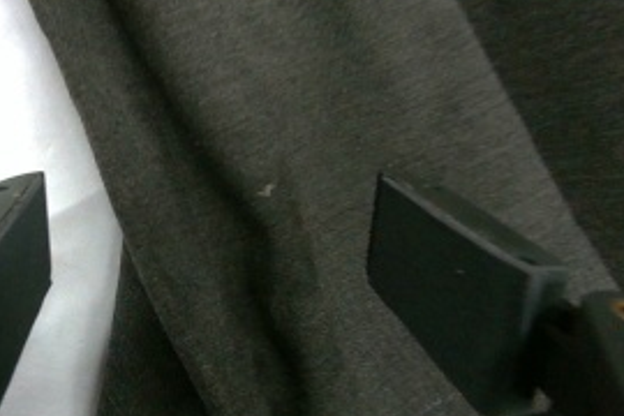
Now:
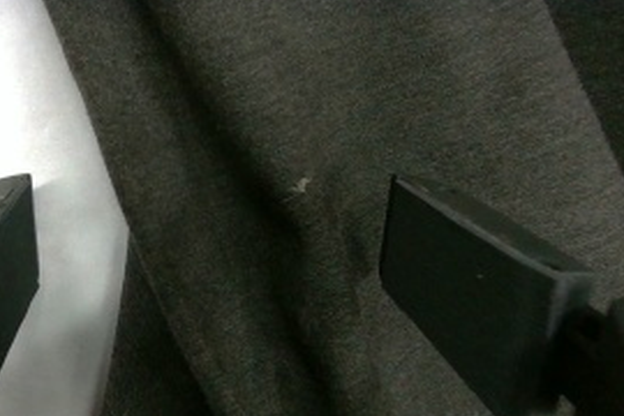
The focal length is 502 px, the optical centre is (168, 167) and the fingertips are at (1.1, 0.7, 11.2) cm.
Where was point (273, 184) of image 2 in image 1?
[243, 190]
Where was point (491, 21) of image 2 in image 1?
[428, 51]
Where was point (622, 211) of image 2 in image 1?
[554, 212]
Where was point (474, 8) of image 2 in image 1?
[414, 40]
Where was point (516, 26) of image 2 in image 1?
[450, 55]
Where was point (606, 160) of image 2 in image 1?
[537, 168]
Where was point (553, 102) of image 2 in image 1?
[486, 118]
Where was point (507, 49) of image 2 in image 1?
[444, 74]
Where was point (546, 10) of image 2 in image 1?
[476, 41]
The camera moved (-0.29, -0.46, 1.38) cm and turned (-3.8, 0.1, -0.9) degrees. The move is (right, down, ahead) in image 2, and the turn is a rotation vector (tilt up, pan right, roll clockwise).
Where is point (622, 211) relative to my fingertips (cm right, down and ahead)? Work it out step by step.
In image 1: (554, 212)
Lens distortion: small
Corrected for the turn = (554, 212) rotated by (3.8, -0.1, 0.9) degrees = (551, 185)
Shift in x = 551 − 622 = -71 px
Pixels from centre = 551 − 168 = 383 px
Depth = (focal length × move right − pixels from centre × move ahead) / shift = (502 × (-0.29) − 383 × 1.38) / (-71) = (-145.58 − 528.54) / (-71) = -674.12 / (-71) = 9.5 cm
Right of the camera = (x − centre x) × depth / focal length = (622 − 168) × 9.5 / 502 = 8.6 cm
Down from the camera = (y − centre y) × depth / focal length = (211 − 167) × 9.5 / 502 = 0.8 cm
Offset = (right, down, depth) − fingertips = (8.6, 0.8, 9.5) − (1.1, 0.7, 11.2) = (7.5, 0.1, -1.7) cm
Between the fingers? no
